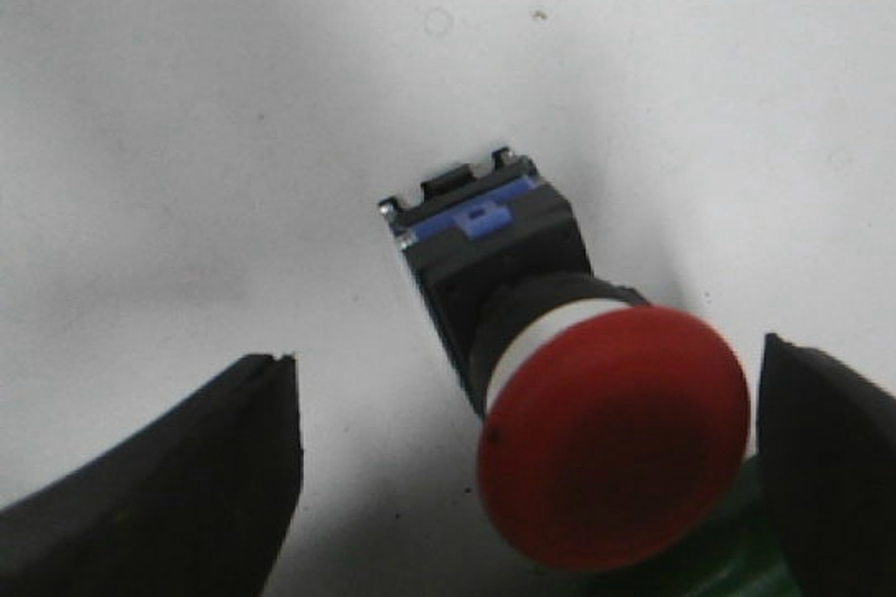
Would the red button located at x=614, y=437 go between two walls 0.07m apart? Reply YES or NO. YES
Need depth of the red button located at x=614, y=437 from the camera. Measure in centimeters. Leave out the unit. 10.3
